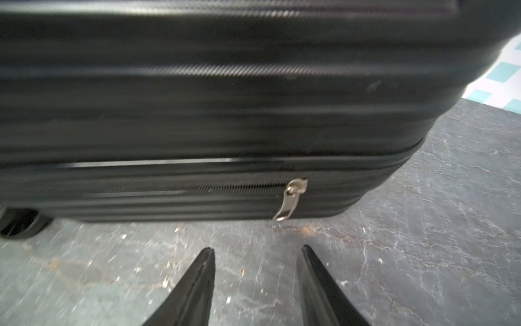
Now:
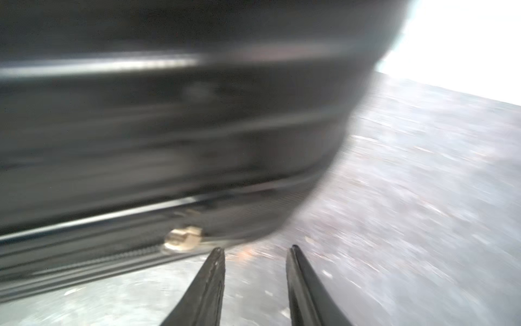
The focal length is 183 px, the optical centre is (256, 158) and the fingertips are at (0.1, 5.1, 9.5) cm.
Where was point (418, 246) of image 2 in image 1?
[473, 255]
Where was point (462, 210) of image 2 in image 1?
out of view
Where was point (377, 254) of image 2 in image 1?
[429, 253]
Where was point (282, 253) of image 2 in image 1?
[339, 236]
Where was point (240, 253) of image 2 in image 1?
[302, 228]
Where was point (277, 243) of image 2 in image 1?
[335, 227]
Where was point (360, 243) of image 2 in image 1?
[412, 241]
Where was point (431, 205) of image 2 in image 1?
[489, 221]
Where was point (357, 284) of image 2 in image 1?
[408, 274]
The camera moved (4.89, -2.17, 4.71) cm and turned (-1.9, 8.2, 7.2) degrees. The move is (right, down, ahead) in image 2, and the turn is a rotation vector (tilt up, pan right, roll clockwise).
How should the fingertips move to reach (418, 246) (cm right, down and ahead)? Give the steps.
In image 1: (473, 255)
Lens distortion: small
With the camera's turn undone = (473, 255) rotated by (1.9, -8.2, -7.2) degrees = (425, 212)
Parallax in y = 212 - 246 = -34 px
Pixels from centre = 212 - 158 = 54 px
Depth = (focal length * move down - pixels from centre * move ahead) / parallax = (183 * (-2.17) - 54 * 4.71) / (-34) = (-397.11 - 254.34) / (-34) = -651.45 / (-34) = 19.2 cm
Right of the camera ~ 17.1 cm
Down from the camera ~ 8.6 cm
From the fingertips = (right, down, depth) - fingertips = (17.1, 8.6, 19.2) - (0.1, 5.1, 9.5) = (17.0, 3.5, 9.7) cm
Is that point where the fingertips would close? no
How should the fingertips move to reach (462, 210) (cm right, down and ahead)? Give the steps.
In image 1: out of view, so can't triangulate
Depth by eye ~ 21.2 cm
Right of the camera ~ 24.0 cm
Down from the camera ~ 5.6 cm
From the fingertips = (right, down, depth) - fingertips = (24.0, 5.6, 21.2) - (0.1, 5.1, 9.5) = (23.9, 0.5, 11.7) cm
Is that point where the fingertips would close? no
